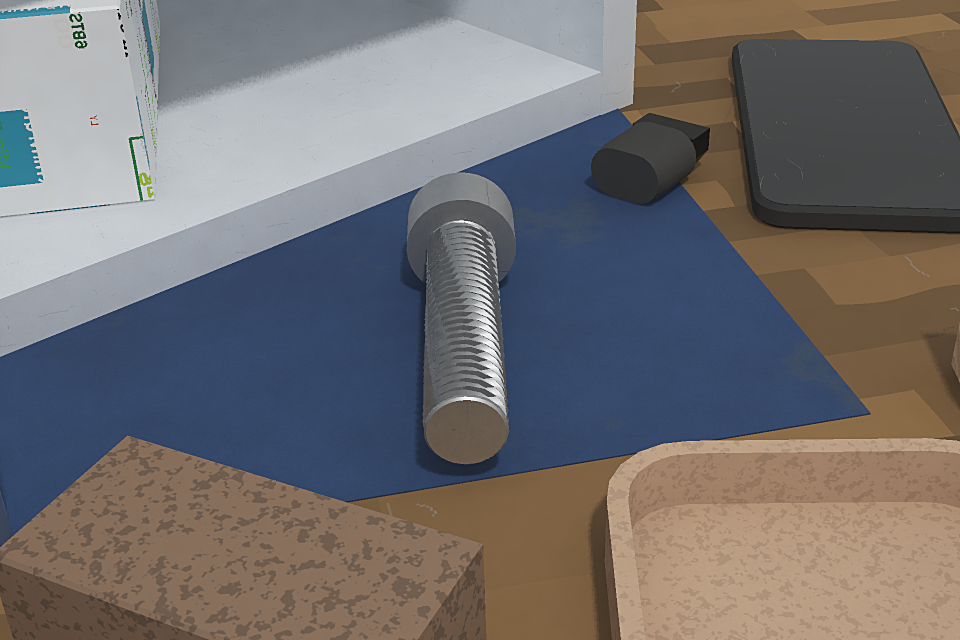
Prompt: Please tell me the depth of pixel (831, 34) as seen from the camera. Tell me briefly.
Response: The camera's distance to pixel (831, 34) comes out to 54.3 centimetres.

Prompt: The plug at (649, 158) nearer to the lens than the bolt at (463, 312)? Yes or no?
Response: No.

Prompt: Does the camera see pixel (926, 92) from a shorter distance than pixel (713, 409)? Yes or no?
Response: No.

Prompt: distance between pixel (831, 34) and the phone at (846, 136)? Use a full sentence.
Response: distance from pixel (831, 34) to the phone at (846, 136) is roughly 12.5 centimetres

Prompt: Is the phone at (846, 136) nearer the camera than pixel (821, 395), or is it the reverse? Use a full sentence.
Response: The nearer to the camera, of the phone at (846, 136) and pixel (821, 395), is pixel (821, 395).

